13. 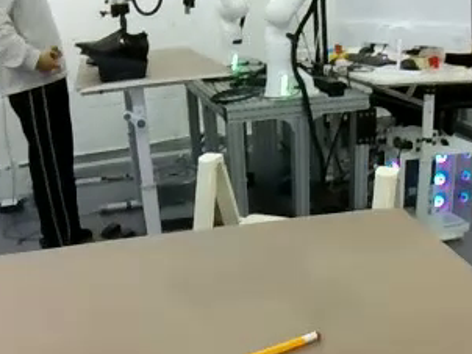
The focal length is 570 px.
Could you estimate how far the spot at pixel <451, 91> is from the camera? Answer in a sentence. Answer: The camera's distance to the spot at pixel <451, 91> comes out to 2.8 m.
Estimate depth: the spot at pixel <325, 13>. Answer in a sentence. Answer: The estimated depth of the spot at pixel <325, 13> from the camera is 2.5 m.
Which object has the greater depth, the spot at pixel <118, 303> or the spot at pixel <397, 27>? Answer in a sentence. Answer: Depth comparison of the spot at pixel <118, 303> and the spot at pixel <397, 27>: the farther is the spot at pixel <397, 27>.
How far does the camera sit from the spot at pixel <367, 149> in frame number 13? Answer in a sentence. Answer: The spot at pixel <367, 149> in frame number 13 has a depth from the camera of 2.4 m.
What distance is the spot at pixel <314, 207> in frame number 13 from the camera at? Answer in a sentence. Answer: The distance between the lens and the spot at pixel <314, 207> in frame number 13 is 2.6 m.
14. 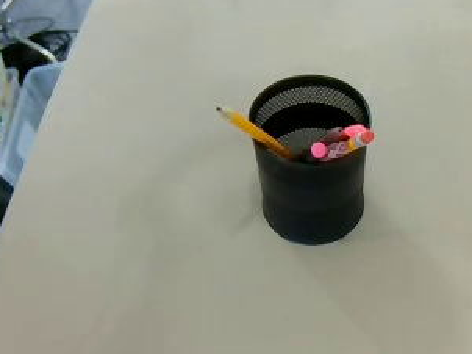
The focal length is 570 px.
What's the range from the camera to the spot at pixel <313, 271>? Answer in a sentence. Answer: The spot at pixel <313, 271> has a depth from the camera of 0.4 m.
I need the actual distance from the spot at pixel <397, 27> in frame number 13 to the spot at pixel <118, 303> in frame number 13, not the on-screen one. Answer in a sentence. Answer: A string stretched from the spot at pixel <397, 27> in frame number 13 to the spot at pixel <118, 303> in frame number 13 would measure 2.1 m.
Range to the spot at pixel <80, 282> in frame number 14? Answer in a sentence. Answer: Along the camera's viewing axis, the spot at pixel <80, 282> in frame number 14 is 0.4 m out.
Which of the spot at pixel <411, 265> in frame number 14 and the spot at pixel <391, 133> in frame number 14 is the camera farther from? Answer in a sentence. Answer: Between the spot at pixel <391, 133> in frame number 14 and the spot at pixel <411, 265> in frame number 14, the one that lies farther from the camera is the spot at pixel <391, 133> in frame number 14.
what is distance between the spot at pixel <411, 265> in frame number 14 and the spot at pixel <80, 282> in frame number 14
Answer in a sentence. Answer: The distance of the spot at pixel <411, 265> in frame number 14 from the spot at pixel <80, 282> in frame number 14 is about 0.3 m.
